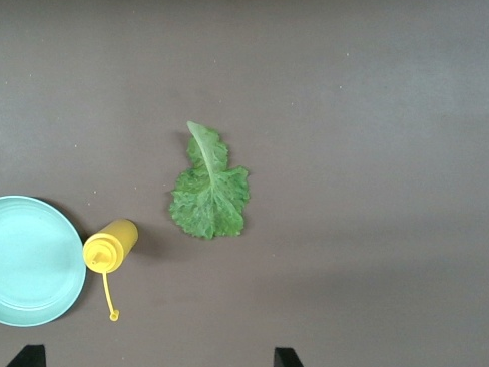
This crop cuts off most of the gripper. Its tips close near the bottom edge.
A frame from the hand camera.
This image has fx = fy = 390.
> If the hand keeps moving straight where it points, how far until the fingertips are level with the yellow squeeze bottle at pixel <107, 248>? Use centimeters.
27 centimeters
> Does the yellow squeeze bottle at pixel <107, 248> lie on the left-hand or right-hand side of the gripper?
left
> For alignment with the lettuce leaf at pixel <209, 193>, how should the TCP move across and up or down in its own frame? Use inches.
right: 2 inches / up: 2 inches
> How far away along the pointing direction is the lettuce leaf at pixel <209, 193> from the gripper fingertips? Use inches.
16 inches
